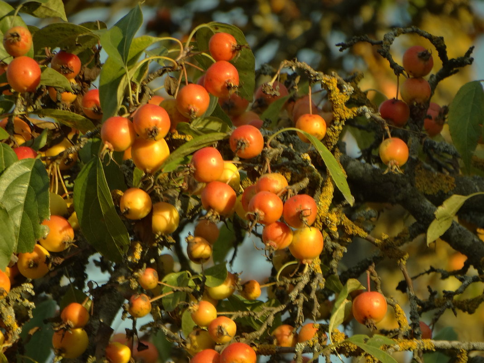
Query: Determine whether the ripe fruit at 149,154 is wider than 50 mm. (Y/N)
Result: N
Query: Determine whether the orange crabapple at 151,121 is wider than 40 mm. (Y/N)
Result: N
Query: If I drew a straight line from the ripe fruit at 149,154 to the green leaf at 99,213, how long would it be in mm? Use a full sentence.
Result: In the real scene, the ripe fruit at 149,154 and the green leaf at 99,213 are separated by 49 mm, point to point.
